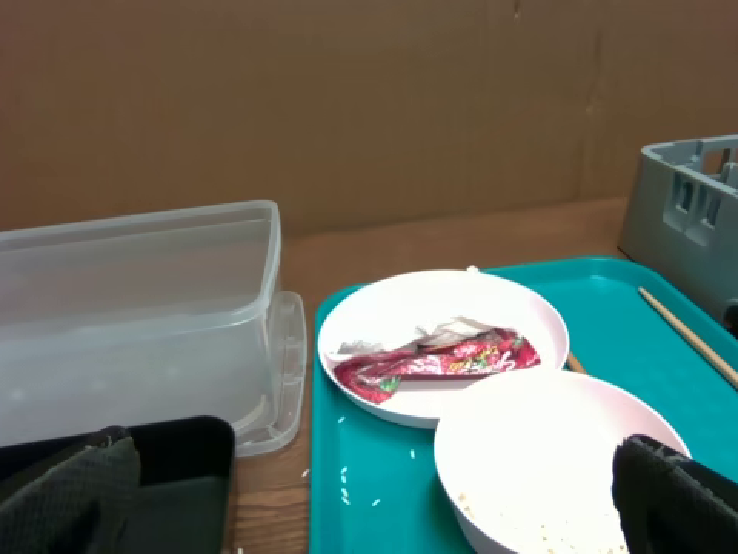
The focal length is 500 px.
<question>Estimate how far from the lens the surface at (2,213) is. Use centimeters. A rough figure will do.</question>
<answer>Estimated at 62 cm.</answer>
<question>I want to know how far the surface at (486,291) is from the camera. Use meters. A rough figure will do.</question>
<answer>The camera is 0.43 m from the surface at (486,291).</answer>
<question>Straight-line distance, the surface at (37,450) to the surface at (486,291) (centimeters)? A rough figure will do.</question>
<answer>~34 cm</answer>
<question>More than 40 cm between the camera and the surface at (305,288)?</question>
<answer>Yes</answer>
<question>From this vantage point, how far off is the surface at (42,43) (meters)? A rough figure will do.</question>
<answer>Looks like 0.52 m.</answer>
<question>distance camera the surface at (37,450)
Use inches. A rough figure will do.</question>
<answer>It's 11 in away.</answer>
